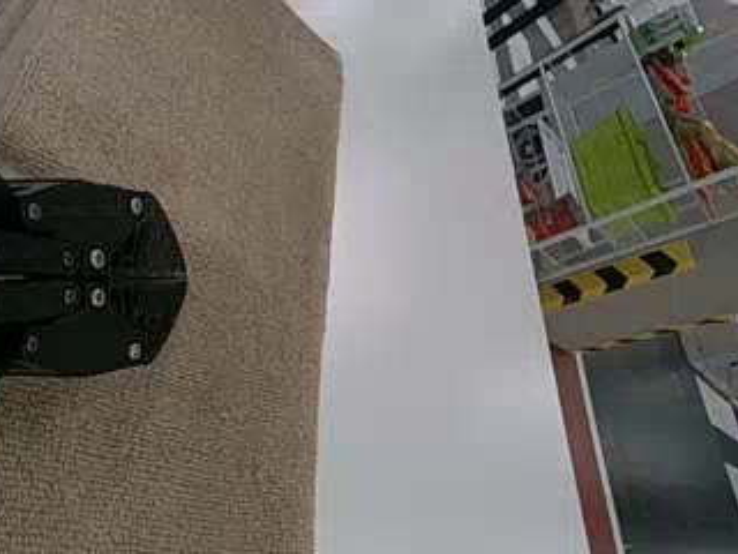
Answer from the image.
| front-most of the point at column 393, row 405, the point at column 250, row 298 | the point at column 250, row 298 |
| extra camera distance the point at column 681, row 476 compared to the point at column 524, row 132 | 1.71 metres |
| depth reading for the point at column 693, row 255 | 2.03 metres |
